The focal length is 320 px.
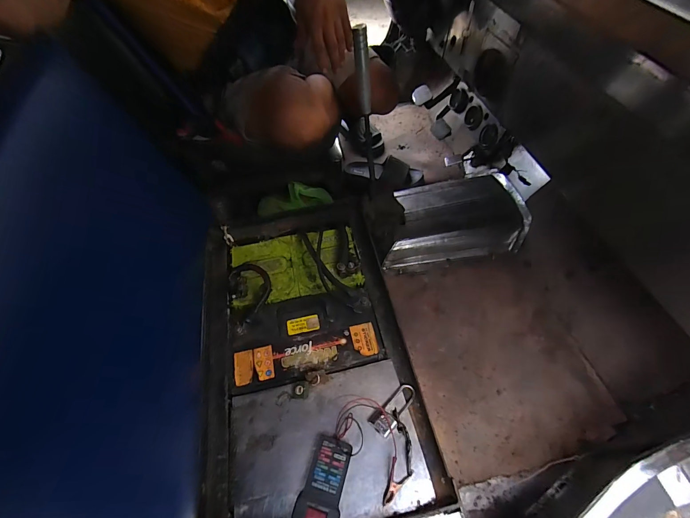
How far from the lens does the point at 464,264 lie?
3.057 ft

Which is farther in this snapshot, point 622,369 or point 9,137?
point 622,369

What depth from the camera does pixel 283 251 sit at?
758mm

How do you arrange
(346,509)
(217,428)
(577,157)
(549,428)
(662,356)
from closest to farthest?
1. (346,509)
2. (217,428)
3. (662,356)
4. (549,428)
5. (577,157)

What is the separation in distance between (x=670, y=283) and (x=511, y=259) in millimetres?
357

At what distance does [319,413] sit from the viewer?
0.565m

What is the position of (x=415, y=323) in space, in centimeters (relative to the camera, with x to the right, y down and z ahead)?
(19.3, 17.7, 87.6)

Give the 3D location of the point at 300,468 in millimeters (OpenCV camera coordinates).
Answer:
(-73, 342, 524)

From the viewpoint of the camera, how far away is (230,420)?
56.7cm

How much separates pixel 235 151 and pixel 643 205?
3.150ft

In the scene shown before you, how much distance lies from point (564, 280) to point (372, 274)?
0.527m

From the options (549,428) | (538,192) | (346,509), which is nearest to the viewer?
(346,509)

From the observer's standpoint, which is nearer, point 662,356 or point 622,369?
point 662,356

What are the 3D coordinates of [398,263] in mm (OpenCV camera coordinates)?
(159, 12, 945)

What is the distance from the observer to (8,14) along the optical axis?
40.6 cm

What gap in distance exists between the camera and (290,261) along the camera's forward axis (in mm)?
740

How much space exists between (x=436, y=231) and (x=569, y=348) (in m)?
0.437

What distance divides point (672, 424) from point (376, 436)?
1.862 ft

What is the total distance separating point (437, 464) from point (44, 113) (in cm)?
75.1

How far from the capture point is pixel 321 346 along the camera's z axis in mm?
631

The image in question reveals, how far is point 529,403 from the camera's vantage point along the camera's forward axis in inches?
28.75

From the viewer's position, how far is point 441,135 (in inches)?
40.84

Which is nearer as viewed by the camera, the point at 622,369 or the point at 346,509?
the point at 346,509
